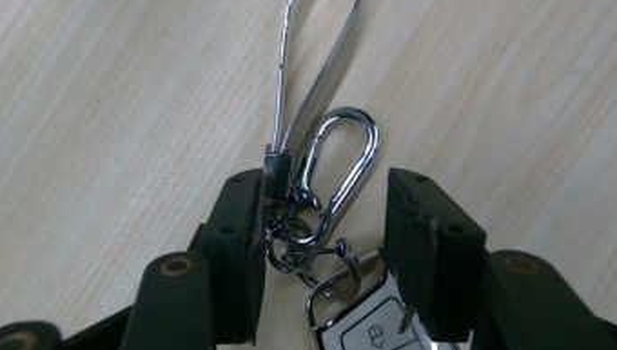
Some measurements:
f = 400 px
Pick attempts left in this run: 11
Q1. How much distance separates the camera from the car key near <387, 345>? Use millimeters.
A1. 121 millimeters

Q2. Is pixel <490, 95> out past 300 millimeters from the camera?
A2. No

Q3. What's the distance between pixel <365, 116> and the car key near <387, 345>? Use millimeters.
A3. 71 millimeters

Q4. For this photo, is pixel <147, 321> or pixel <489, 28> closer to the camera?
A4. Pixel <147, 321>

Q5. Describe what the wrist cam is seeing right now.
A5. Two dark gripper fingers are open over a pale wood-grain surface. Between them are a shiny metal carabiner clip, some small rings and a wire loop, linked to a silver-edged fob with button icons. The fob is partly cut off at the bottom of the frame.

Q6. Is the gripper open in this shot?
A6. Yes, it's open

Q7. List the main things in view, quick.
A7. Gripper fingers, carabiner clip, metal rings, wire loop, button fob, wood-grain surface

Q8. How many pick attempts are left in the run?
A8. 11 attempts

